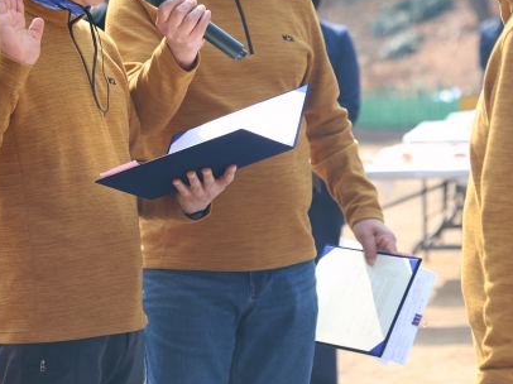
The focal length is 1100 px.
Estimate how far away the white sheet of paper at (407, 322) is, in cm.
311.5
